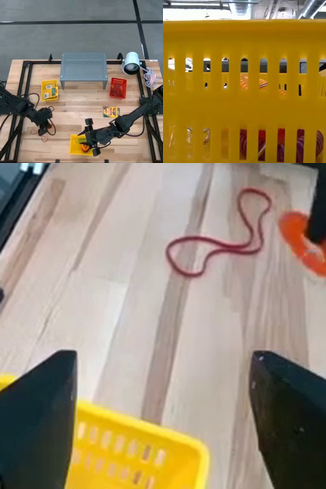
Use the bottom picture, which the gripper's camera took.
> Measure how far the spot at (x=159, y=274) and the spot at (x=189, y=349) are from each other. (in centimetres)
roughly 7 cm
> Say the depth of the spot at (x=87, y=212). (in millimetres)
The depth is 411 mm.
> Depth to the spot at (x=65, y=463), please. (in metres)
It's roughly 0.09 m from the lens.
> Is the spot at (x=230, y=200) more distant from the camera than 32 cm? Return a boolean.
True
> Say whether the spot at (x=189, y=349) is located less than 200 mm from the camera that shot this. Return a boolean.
False
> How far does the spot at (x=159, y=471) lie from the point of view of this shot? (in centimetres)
The camera is 27 cm from the spot at (x=159, y=471).
